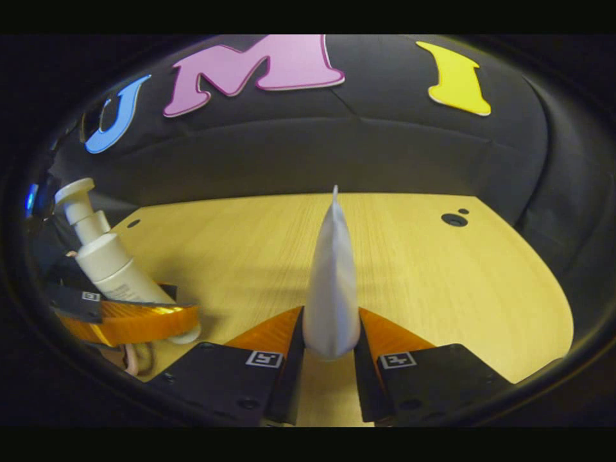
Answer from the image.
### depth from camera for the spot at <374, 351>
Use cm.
7.4 cm

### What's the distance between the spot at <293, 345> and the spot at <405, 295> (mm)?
153 mm

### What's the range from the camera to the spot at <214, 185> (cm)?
46.0 cm

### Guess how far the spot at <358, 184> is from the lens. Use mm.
433 mm

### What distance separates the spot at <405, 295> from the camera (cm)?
18.2 cm

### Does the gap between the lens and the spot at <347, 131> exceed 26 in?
no

